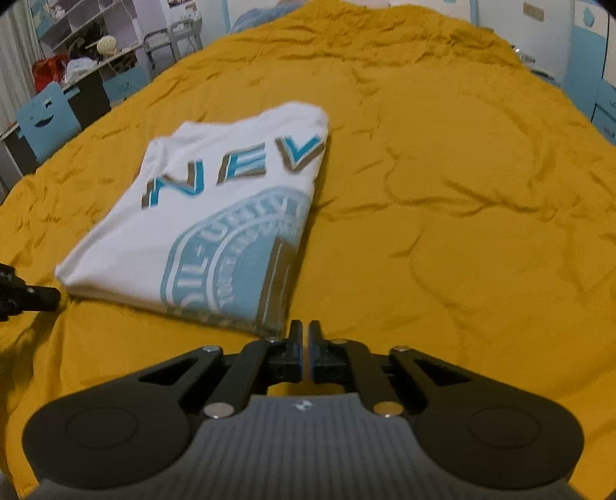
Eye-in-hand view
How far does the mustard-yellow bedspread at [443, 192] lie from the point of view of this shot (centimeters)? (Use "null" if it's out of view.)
24.9 cm
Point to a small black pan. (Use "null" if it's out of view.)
null
